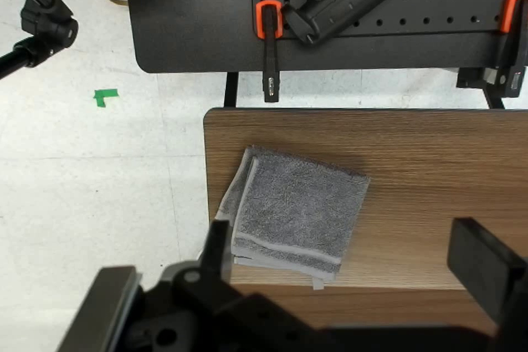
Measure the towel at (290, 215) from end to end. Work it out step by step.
Real size ≈ 18.4 cm
Opposite edges: (225, 195), (350, 234)
Size in pixels = √((350 - 225)² + (234 - 195)²) = 131 px
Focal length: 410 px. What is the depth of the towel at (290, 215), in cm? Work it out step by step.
Distance = focal length × real size / size in pixels = 410 × 18.4 / 131 = 57.6 cm
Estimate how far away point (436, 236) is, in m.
0.599
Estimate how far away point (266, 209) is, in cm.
56.1
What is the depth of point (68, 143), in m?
1.333
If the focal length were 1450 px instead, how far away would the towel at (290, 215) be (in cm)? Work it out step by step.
Distance = focal length × real size / size in pixels = 1450 × 18.4 / 131 = 203.7 cm
